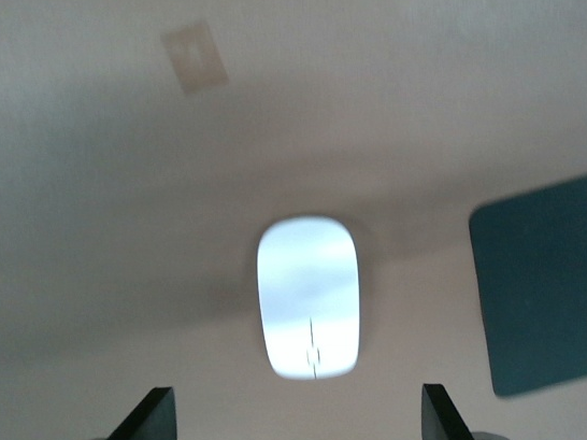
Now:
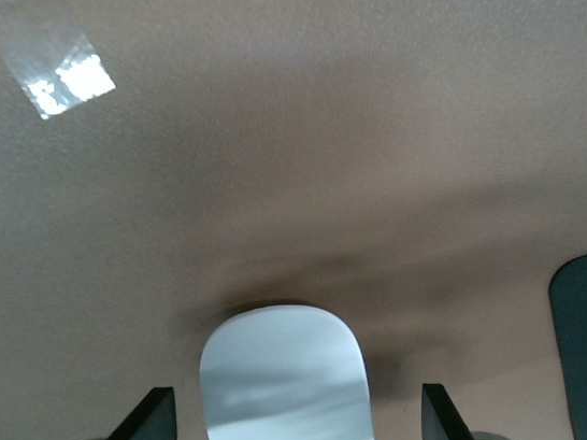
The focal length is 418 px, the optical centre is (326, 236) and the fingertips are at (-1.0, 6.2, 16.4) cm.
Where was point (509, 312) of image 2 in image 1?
[445, 234]
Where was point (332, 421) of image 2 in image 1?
[335, 293]
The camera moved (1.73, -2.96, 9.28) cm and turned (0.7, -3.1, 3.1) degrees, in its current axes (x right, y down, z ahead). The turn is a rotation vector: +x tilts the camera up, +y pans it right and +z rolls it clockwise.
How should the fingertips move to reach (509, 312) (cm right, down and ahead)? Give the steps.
In image 1: (445, 234)
Lens distortion: small
Corrected for the turn = (445, 234) rotated by (-0.7, 3.1, -3.1) degrees = (470, 232)
Parallax in y = 232 − 312 = -80 px
Pixels from centre = 232 − 236 = -4 px
Depth = (focal length × move down − pixels from centre × move ahead) ÷ parallax = (418 × (-2.96) − (-4) × 9.28) ÷ (-80) = (-1237.28 − (-37.12)) ÷ (-80) = -1200.16 ÷ (-80) = 15.0 cm
Right of the camera = (x − centre x) × depth ÷ focal length = (509 − 326) × 15.0 ÷ 418 = 6.6 cm
Down from the camera = (y − centre y) × depth ÷ focal length = (312 − 236) × 15.0 ÷ 418 = 2.7 cm
Offset = (right, down, depth) − fingertips = (6.6, 2.7, 15.0) − (-1.0, 6.2, 16.4) = (7.6, -3.5, -1.4) cm
Would the fingertips close on that exact spot? no
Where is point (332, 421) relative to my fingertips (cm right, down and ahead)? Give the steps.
In image 1: (335, 293)
Lens distortion: small
Corrected for the turn = (335, 293) rotated by (-0.7, 3.1, -3.1) degrees = (361, 297)
Parallax in y = 297 − 421 = -124 px
Pixels from centre = 297 − 236 = 61 px
Depth = (focal length × move down − pixels from centre × move ahead) ÷ parallax = (418 × (-2.96) − 61 × 9.28) ÷ (-124) = (-1237.28 − 566.08) ÷ (-124) = -1803.36 ÷ (-124) = 14.5 cm
Right of the camera = (x − centre x) × depth ÷ focal length = (332 − 326) × 14.5 ÷ 418 = 0.2 cm
Down from the camera = (y − centre y) × depth ÷ focal length = (421 − 236) × 14.5 ÷ 418 = 6.4 cm
Offset = (right, down, depth) − fingertips = (0.2, 6.4, 14.5) − (-1.0, 6.2, 16.4) = (1.2, 0.2, -1.9) cm
Would the fingertips close on that exact spot? yes
